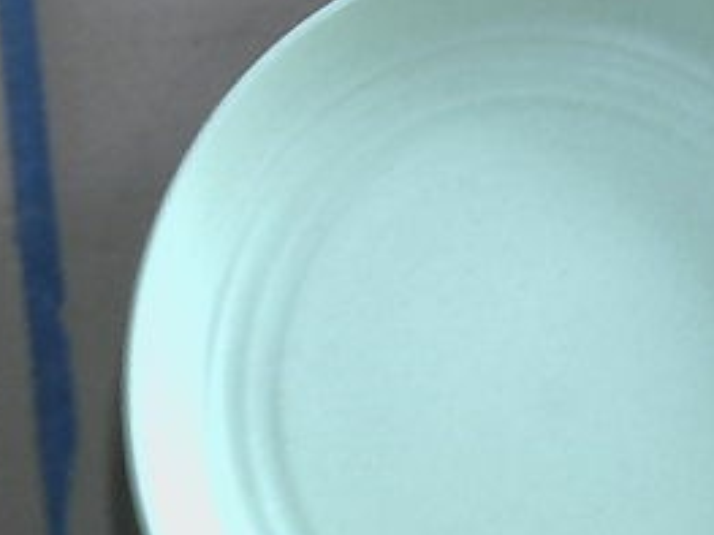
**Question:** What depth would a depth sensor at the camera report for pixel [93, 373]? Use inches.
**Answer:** 12.2 inches

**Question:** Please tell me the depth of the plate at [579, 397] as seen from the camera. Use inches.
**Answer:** 12.9 inches

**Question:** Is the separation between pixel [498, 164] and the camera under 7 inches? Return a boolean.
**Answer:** false

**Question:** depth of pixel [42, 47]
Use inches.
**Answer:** 12.9 inches

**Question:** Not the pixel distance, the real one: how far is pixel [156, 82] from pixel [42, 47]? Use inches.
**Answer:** 1.2 inches

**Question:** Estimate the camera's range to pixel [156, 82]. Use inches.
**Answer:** 13.1 inches

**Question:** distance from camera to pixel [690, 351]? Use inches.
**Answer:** 13.2 inches

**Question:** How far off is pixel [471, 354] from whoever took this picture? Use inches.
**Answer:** 12.8 inches

